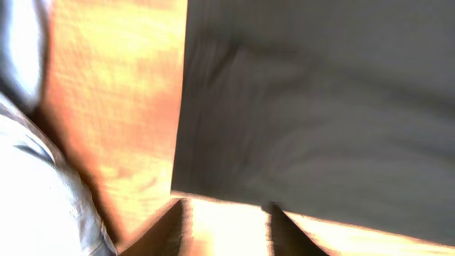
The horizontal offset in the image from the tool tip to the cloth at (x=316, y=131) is 8 cm right.
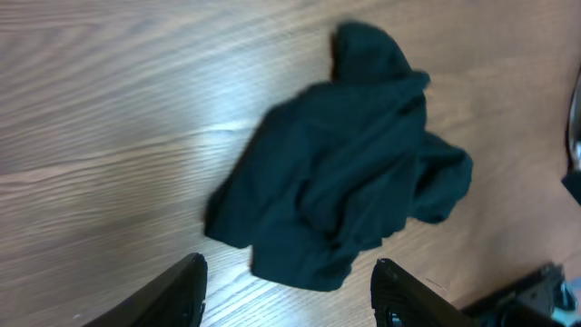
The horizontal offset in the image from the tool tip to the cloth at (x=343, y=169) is 6 cm right.
